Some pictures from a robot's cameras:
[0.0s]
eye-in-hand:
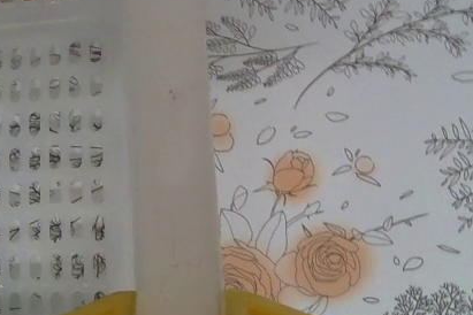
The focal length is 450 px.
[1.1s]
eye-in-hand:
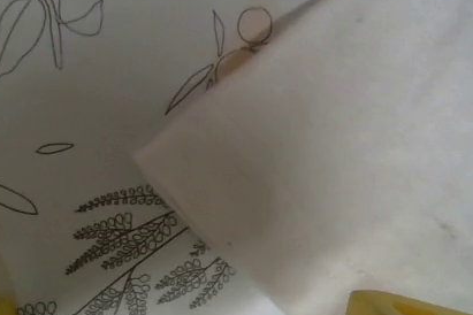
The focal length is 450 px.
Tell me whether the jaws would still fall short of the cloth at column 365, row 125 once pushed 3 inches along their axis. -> No.
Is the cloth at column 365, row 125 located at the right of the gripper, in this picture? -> Yes.
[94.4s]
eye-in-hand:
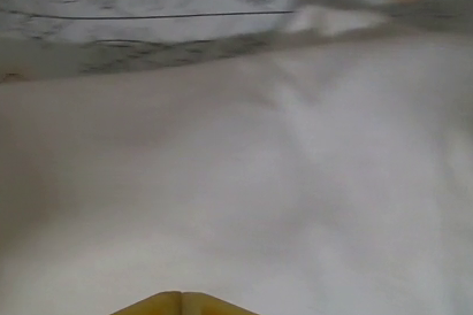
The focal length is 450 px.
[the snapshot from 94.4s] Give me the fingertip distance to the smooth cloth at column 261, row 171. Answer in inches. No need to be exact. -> 3 inches.
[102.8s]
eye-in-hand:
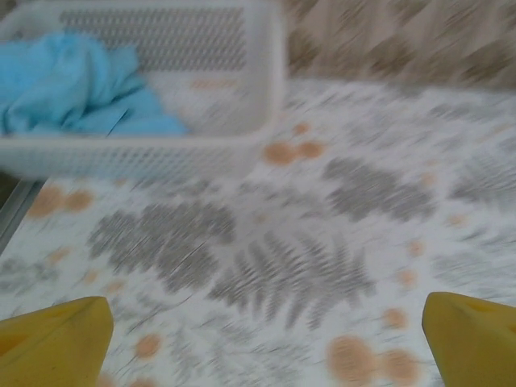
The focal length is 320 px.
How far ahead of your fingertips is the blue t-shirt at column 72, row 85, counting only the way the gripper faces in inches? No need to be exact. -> 11 inches.
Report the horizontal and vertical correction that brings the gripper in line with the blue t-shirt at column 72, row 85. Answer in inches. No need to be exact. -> Left by 8 inches, then up by 1 inch.
